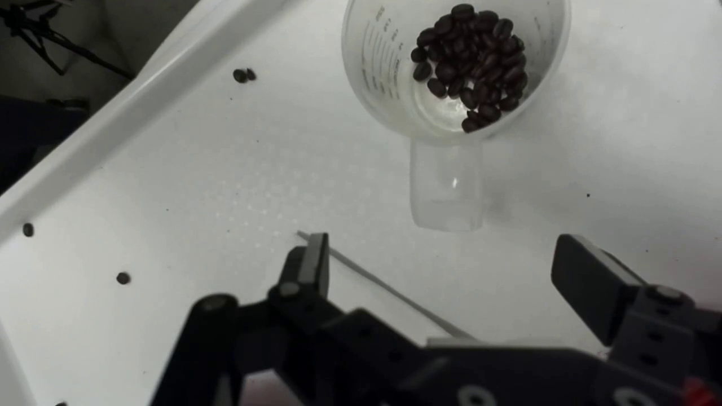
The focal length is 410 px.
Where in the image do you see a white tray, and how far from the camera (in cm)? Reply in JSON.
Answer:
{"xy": [141, 107], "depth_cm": 28.5}

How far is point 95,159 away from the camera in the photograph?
309 mm

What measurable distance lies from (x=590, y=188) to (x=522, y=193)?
34 millimetres

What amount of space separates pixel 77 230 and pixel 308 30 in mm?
242

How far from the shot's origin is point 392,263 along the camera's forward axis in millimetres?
253

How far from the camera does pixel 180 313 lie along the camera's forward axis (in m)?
0.305

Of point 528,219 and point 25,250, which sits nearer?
point 528,219

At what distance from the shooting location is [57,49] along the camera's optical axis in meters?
1.298

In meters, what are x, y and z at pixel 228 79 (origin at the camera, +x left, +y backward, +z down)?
(0.089, -0.279, -0.083)

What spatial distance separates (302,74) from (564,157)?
6.39 inches

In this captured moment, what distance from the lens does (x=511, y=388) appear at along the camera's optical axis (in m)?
0.085

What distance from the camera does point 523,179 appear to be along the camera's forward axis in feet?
0.746

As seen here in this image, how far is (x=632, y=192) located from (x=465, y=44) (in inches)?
4.58

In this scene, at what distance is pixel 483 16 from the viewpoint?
0.223 m

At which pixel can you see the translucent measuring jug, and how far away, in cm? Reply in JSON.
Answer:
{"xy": [381, 79], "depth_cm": 20.9}

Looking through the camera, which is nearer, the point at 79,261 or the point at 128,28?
the point at 79,261

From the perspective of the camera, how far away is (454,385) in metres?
0.075

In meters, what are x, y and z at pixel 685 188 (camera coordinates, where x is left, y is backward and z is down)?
(-0.161, -0.205, -0.007)
